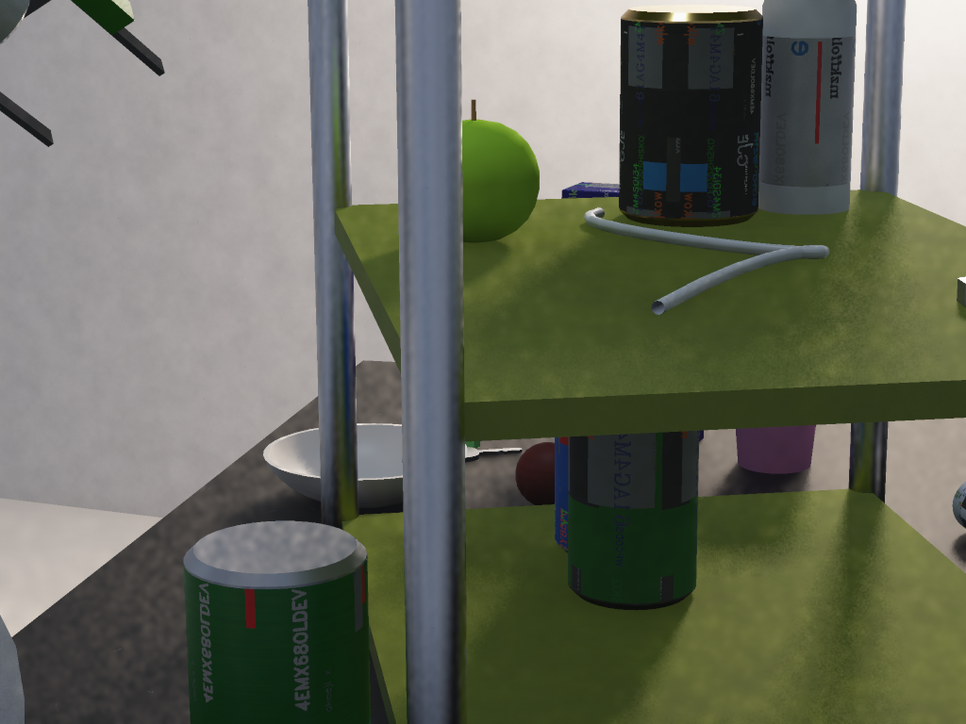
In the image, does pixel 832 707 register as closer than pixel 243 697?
No

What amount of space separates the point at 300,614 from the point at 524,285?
0.196 m

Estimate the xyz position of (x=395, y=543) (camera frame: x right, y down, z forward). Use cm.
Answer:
(-4.8, 10.1, 110.7)

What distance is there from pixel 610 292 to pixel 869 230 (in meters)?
0.210

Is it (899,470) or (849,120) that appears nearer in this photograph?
(849,120)

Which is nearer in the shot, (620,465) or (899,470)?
(620,465)

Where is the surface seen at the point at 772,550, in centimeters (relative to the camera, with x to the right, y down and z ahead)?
(15.8, 10.3, 109.2)

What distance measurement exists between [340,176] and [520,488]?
0.759 ft

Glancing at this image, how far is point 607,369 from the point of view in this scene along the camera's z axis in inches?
29.03

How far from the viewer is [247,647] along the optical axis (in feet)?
2.557

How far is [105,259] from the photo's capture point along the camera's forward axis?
3.871 meters

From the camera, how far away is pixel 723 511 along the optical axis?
1160mm

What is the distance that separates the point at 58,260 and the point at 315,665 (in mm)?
3234

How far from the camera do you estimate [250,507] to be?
1.219m

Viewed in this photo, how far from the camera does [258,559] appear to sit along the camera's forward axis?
79.2 cm

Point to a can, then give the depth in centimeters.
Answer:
(633, 518), 98.8 centimeters

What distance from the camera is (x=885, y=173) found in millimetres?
1147

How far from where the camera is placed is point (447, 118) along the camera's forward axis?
0.658 metres
